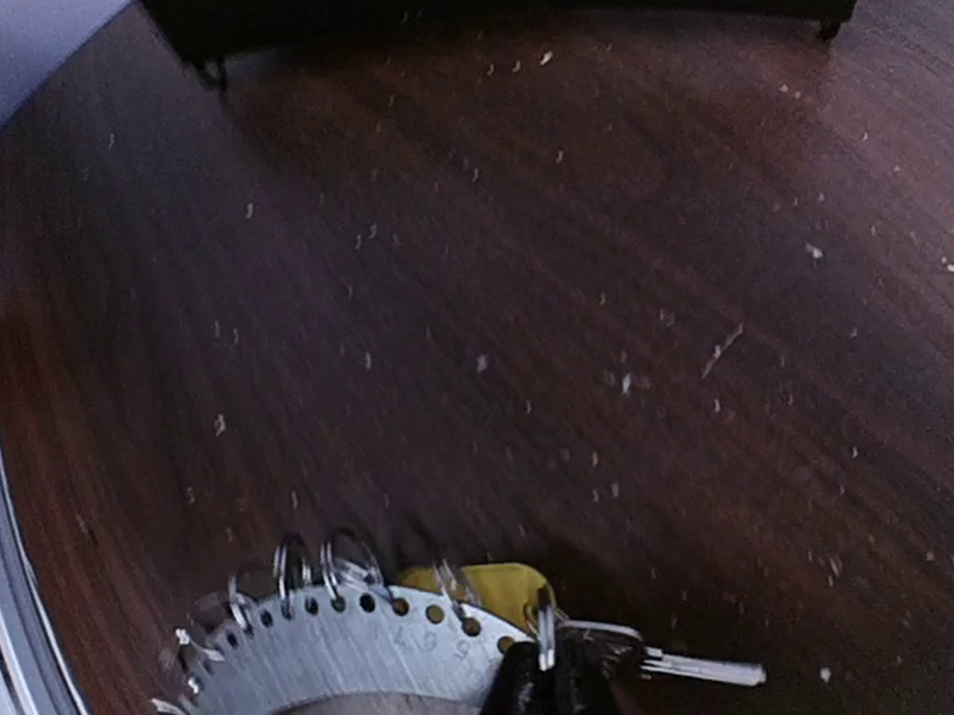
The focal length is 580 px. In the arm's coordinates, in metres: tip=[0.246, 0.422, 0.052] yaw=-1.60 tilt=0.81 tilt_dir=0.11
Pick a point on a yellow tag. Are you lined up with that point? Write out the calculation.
Yellow tag: at (506, 586)
Where the gripper would land, going straight down: (548, 666)
Error right in the picture ≈ -0.015 m
Error up in the picture ≈ 0.015 m
Picture right, in the arm's axes = (cos(yaw), sin(yaw)) = (cos(-1.60), sin(-1.60)) = (-0.029, -1.000)
Picture up, in the arm's axes = (-sin(yaw), cos(yaw)) = (1.000, -0.029)
Move = error right · picture right + error up · picture up = -0.015 · (-0.029, -1.000) + 0.015 · (1.000, -0.029) = (0.015, 0.015) m
New position = tip + move = (0.246, 0.422) + (0.015, 0.015) = (0.261, 0.437) m
Length of the move = √(0.015² + 0.015²) = 0.021 m
Lined up (within 0.02 m)? 0.021 ≥ 0.02, so no
